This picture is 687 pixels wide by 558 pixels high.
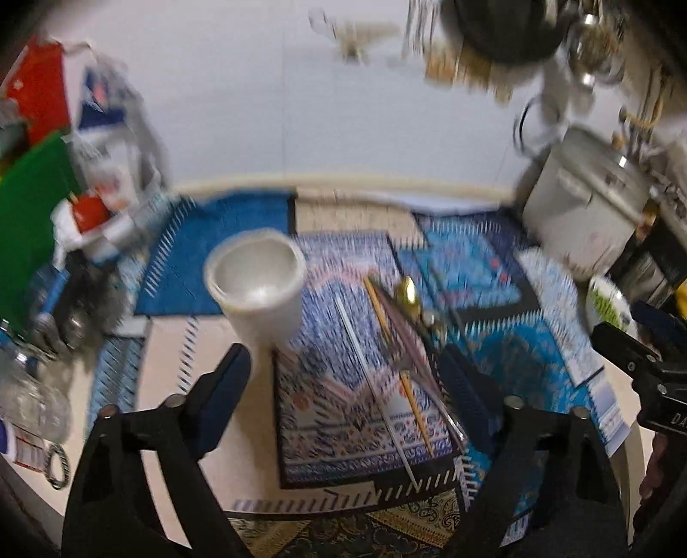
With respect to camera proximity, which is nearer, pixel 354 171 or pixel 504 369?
pixel 504 369

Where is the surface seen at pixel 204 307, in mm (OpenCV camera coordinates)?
(-175, 39, 297)

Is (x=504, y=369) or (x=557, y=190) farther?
(x=557, y=190)

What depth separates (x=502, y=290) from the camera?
0.36m

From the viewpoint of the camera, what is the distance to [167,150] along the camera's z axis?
0.34 metres

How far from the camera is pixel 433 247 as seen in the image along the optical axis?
0.41 meters

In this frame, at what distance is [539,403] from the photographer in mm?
241

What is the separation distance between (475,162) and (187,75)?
0.55 metres

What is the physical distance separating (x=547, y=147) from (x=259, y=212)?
0.65 m

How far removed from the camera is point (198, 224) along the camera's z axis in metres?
0.40

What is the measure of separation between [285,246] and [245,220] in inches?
7.92

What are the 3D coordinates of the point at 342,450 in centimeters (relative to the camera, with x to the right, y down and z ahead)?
(-0.1, 16.4, 21.0)

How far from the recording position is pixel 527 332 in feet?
1.03

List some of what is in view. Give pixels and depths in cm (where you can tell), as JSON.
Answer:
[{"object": "green box", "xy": [26, 214]}, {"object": "white cup", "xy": [257, 287], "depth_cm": 28.2}, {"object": "patterned mats", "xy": [493, 348], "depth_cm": 29.4}]

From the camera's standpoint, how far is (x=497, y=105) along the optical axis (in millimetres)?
356

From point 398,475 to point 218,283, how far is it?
0.816 feet

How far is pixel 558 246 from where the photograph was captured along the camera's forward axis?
1.231 feet

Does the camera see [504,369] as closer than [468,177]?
Yes
